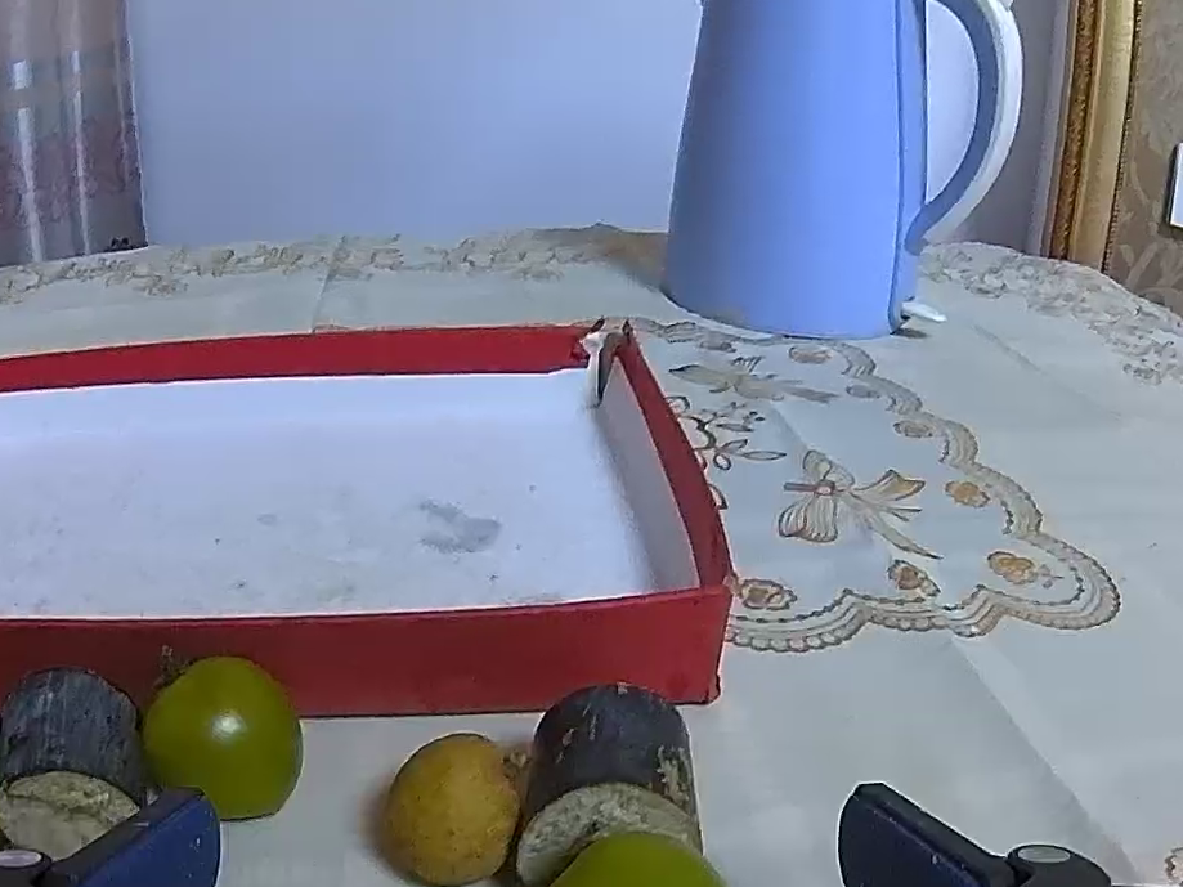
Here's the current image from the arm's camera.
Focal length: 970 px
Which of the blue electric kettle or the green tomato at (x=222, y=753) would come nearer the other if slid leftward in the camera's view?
The blue electric kettle.
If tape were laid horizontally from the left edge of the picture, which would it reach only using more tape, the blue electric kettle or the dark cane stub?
The blue electric kettle.
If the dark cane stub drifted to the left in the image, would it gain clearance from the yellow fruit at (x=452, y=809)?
Yes.
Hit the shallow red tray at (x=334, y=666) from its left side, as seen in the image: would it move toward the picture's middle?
Yes.
